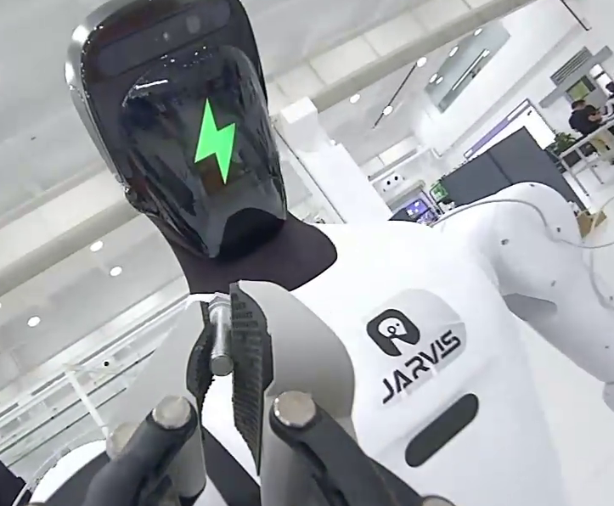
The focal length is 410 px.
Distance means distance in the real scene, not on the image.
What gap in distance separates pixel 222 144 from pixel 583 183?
524.1cm

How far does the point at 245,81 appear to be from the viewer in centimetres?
34.4

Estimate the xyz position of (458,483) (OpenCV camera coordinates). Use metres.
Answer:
(0.106, 0.162, 0.276)

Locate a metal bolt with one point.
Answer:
[220,345]

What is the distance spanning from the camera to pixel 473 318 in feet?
0.987

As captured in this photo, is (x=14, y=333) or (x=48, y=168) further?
(x=14, y=333)

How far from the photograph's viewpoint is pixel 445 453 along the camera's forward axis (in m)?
0.275

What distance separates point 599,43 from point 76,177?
6.798 meters

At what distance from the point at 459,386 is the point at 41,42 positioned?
14.135 feet

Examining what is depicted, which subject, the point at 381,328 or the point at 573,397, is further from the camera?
the point at 573,397

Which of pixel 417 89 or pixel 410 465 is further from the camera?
pixel 417 89

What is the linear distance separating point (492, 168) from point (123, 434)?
4.225 m

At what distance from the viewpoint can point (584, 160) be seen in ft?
15.560

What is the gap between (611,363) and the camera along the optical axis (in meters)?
0.476

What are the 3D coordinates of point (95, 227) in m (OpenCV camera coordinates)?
(-2.384, -0.293, 4.351)

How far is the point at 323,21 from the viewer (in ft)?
17.511

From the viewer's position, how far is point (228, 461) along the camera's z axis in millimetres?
270

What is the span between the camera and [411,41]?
5.592 m
